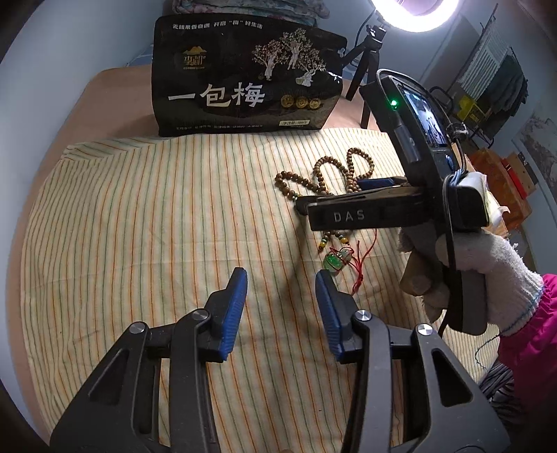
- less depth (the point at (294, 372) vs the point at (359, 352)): point at (359, 352)
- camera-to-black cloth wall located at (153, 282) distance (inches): Not in view
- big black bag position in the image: (247, 78)
